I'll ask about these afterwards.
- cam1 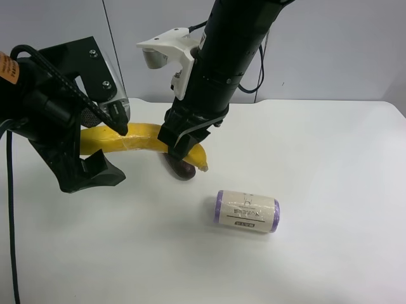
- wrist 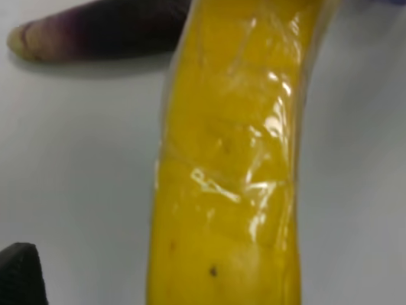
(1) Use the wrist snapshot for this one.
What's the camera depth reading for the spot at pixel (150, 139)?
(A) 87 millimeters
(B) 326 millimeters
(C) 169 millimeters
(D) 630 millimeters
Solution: (B) 326 millimeters
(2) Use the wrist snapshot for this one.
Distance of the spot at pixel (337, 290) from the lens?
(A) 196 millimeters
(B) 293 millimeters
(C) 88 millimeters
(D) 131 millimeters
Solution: (B) 293 millimeters
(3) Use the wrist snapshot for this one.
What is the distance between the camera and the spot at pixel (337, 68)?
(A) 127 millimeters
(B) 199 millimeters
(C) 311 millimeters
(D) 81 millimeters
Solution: (C) 311 millimeters
